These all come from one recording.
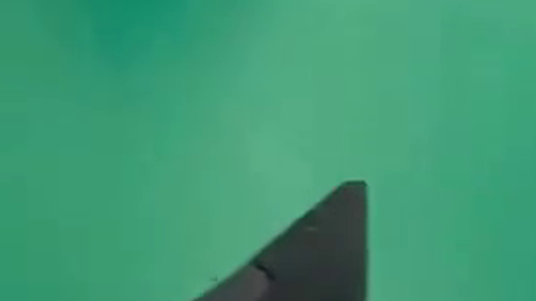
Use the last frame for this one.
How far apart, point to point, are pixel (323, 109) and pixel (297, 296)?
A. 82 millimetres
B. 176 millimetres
B
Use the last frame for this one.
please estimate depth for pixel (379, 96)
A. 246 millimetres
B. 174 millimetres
A
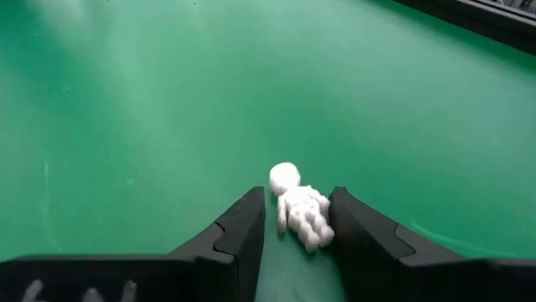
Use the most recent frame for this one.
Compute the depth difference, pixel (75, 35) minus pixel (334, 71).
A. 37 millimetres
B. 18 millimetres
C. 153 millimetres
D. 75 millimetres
A
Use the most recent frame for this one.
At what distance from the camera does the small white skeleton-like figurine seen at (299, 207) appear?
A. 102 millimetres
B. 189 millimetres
A
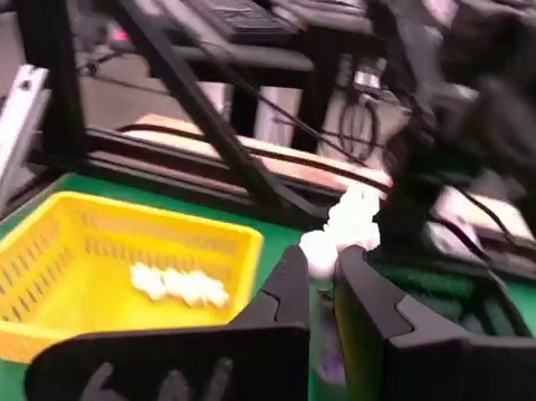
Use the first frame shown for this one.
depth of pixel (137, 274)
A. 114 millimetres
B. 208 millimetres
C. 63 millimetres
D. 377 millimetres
B
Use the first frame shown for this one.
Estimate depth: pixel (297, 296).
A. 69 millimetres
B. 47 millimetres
A
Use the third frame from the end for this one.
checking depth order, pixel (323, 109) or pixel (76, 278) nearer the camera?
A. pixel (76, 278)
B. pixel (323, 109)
A
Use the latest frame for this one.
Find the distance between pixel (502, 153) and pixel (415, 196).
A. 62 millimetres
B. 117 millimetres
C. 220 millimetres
B
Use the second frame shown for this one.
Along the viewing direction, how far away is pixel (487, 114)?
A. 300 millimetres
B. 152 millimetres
B
